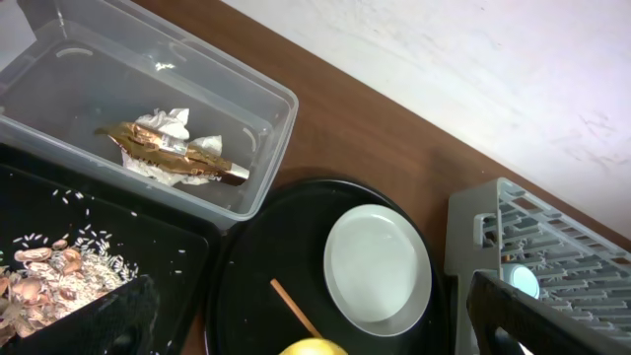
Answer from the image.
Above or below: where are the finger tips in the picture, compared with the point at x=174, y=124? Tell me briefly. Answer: In the picture, the finger tips are below the point at x=174, y=124.
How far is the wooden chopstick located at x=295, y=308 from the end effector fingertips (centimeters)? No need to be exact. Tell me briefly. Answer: The wooden chopstick located at x=295, y=308 is 35 cm away.
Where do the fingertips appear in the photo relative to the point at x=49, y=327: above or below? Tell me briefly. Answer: The fingertips appear above the point at x=49, y=327 in the photo.
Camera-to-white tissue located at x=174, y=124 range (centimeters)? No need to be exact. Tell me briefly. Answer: 38 cm from the camera.
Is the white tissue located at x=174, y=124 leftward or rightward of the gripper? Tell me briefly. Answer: Left.
